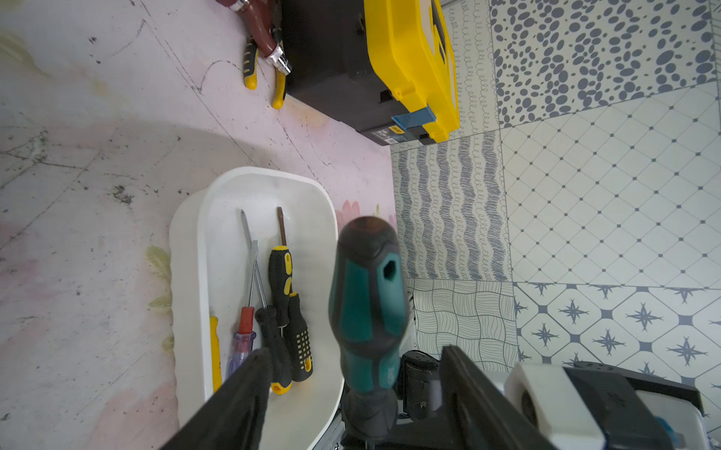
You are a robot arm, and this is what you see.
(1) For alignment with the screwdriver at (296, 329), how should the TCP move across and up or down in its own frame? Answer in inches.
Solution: The alignment correction needed for the screwdriver at (296, 329) in the end effector's frame is 2.7 in to the left and 6.0 in down.
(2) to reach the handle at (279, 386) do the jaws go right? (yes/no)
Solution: no
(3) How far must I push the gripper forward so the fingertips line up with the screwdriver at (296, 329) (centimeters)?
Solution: The gripper's remaining advance to be level with the screwdriver at (296, 329) is 14.7 cm.
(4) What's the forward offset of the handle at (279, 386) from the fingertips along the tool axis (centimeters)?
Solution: Moving straight along its axis, the tool tip reaches the level of the handle at (279, 386) after 10.1 cm.
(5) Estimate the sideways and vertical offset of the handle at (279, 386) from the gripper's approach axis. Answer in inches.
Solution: To center the handle at (279, 386) on the tool axis, the gripper moves 3.2 in to the left and 7.1 in down.
